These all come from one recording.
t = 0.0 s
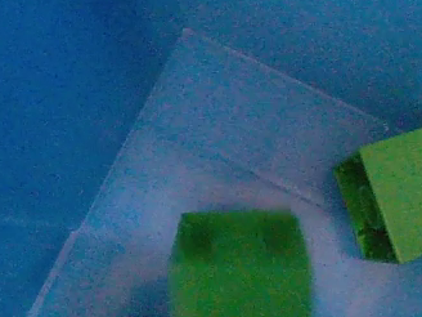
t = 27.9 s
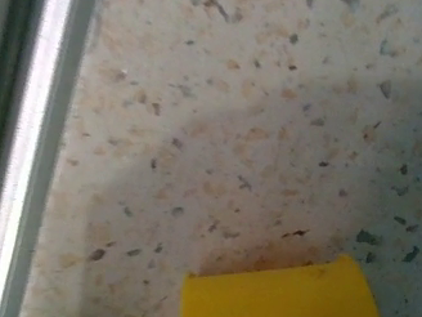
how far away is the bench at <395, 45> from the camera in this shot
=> Roughly 9.8 cm.
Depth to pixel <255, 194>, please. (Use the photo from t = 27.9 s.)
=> 10.4 cm, roughly.
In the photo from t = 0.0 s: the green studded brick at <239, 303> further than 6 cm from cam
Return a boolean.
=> true
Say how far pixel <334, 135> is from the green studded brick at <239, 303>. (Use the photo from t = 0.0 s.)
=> Approximately 8.0 cm.
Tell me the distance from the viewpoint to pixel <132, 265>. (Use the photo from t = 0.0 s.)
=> I'd estimate 15.5 cm.
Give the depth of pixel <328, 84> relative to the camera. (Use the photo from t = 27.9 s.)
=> I'd estimate 10.0 cm.
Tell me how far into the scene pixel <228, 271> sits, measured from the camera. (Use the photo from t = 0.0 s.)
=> About 9.7 cm from the camera.
